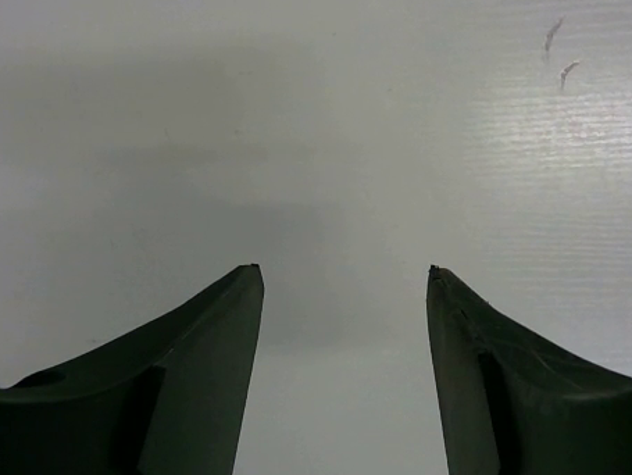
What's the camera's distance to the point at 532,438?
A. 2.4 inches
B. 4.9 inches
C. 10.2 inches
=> A.
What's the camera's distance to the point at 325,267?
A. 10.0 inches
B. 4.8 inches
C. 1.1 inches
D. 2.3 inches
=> A.
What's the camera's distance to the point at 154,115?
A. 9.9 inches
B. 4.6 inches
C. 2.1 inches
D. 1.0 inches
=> A.
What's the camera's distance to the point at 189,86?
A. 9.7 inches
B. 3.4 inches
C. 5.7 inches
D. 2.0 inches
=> A.
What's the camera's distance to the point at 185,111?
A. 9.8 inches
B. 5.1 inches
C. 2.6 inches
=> A.
